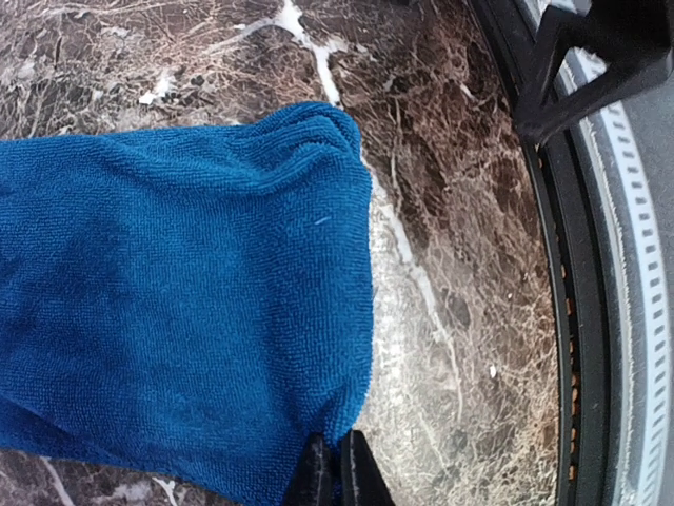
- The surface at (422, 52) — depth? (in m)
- Depth: 0.158m.
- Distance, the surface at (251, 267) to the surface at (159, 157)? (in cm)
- It comes to 4.9cm.
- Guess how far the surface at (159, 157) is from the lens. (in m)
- It's roughly 0.110m from the lens.
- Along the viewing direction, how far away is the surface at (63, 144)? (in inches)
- Close to 4.0in.
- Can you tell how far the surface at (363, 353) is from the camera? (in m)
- Maybe 0.102m.
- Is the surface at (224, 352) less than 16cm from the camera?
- yes
